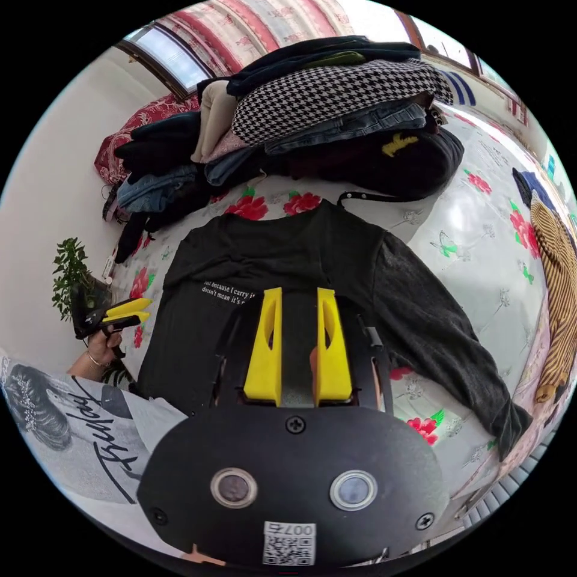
In this picture, how far from the camera is the spot at (431,244)?
around 22.6 centimetres

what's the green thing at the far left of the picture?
a leafy plant

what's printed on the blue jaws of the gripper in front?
The jaws in front are yellow, not blue, and no print is visible on them.

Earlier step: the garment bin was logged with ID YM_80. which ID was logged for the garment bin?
YM_80

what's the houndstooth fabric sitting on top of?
folded denim

Please report the distance between the lens and the spot at (241,273).
around 33.9 centimetres

the spot at (415,323) further than 34 centimetres from cam
Yes or no?
no

